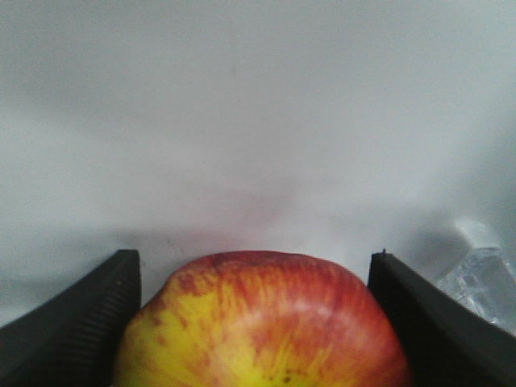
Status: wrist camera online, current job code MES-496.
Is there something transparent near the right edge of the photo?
Yes, a clear object is partly visible at the right edge.
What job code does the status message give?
The job code is MES-496.
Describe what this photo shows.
A shiny, rounded red and yellow object, which looks like a fruit, sits at the bottom of the view between two dark gripper fingers. Behind it is a plain, pale grey surface with a faint reddish tint near the object. A clear, transparent item is partly visible at the right edge.
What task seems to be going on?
Grasping a red and yellow fruit-like object.
